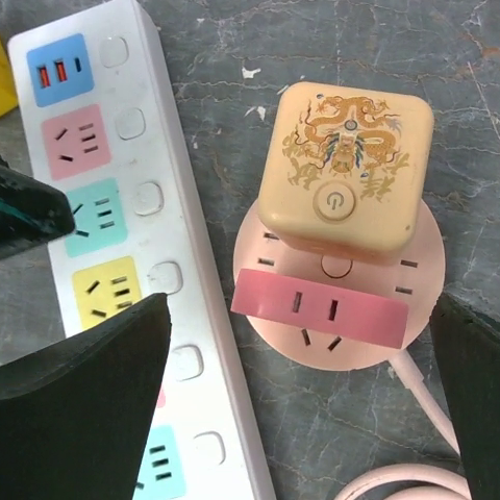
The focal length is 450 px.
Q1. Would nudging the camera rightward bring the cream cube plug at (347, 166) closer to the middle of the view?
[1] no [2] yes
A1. 2

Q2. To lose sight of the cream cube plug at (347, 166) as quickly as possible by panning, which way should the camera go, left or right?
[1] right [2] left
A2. 2

